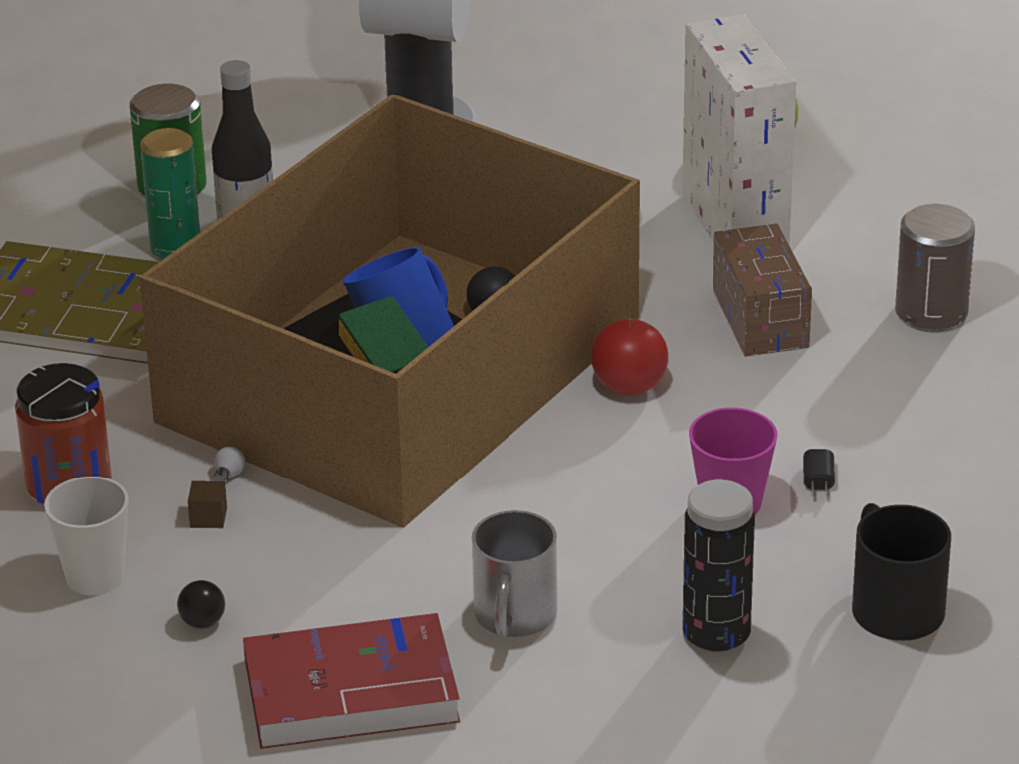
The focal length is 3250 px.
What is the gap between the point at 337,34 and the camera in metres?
3.760

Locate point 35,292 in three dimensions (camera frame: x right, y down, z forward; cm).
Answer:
(-48.2, -9.1, 330.6)

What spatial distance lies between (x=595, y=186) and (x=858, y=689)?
641mm

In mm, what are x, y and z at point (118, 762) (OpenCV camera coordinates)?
(-331, 322, 2753)

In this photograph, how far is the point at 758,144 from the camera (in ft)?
10.747

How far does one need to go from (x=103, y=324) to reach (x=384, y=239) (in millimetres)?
317

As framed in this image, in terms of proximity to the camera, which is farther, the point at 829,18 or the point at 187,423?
the point at 829,18

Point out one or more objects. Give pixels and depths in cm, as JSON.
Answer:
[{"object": "book", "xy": [73, 300], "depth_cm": 329.3}]

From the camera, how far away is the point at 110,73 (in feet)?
12.127

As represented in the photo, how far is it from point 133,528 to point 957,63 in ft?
3.924

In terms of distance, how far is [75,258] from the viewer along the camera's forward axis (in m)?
3.357

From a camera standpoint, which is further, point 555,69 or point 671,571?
point 555,69

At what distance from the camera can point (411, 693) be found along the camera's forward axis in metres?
2.778

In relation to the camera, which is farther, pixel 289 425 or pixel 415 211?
pixel 415 211

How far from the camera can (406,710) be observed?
277.1 cm

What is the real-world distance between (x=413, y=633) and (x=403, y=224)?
0.672 m

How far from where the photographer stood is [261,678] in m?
2.797

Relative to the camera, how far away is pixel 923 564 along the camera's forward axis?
2820 millimetres
